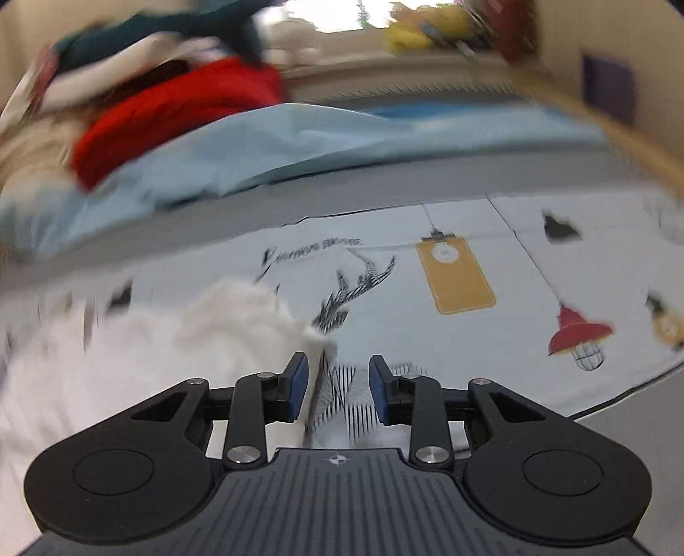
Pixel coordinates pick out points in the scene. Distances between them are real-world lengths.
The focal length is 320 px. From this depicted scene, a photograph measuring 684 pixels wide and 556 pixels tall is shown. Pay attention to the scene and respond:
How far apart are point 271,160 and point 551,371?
0.55 meters

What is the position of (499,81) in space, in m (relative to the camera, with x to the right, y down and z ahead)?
(0.612, -0.789, 0.920)

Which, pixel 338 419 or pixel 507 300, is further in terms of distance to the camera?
pixel 507 300

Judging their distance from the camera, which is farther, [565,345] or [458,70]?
[458,70]

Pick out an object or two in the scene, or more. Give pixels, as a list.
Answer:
- white garment (170, 342)

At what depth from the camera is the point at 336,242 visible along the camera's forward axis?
395 millimetres

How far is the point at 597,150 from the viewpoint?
0.51m

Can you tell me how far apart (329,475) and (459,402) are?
4.8 centimetres

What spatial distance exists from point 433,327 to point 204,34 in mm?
913

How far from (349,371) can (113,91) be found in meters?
0.92

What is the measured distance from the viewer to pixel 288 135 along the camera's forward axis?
54.8 cm

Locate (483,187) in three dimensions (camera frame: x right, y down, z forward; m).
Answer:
(0.223, -0.154, 0.441)

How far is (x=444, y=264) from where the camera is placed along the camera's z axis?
0.33 metres

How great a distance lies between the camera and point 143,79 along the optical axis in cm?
58.2

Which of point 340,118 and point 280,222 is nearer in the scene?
point 280,222

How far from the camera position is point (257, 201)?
0.53 metres

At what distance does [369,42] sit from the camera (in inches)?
56.34

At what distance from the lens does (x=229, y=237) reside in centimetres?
45.7
